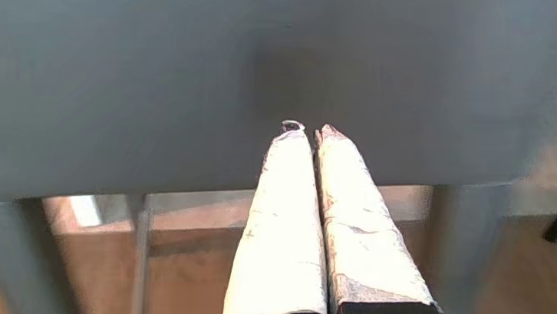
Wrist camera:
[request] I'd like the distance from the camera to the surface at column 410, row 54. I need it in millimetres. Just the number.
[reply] 258
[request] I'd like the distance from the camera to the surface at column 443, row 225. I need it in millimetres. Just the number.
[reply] 363
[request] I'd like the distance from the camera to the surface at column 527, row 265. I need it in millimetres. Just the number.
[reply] 939
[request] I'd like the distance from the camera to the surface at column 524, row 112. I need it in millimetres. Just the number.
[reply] 288
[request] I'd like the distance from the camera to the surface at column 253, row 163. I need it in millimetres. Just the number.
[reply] 298
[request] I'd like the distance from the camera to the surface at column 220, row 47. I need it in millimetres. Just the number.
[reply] 249
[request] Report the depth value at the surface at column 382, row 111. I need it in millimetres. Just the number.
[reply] 281
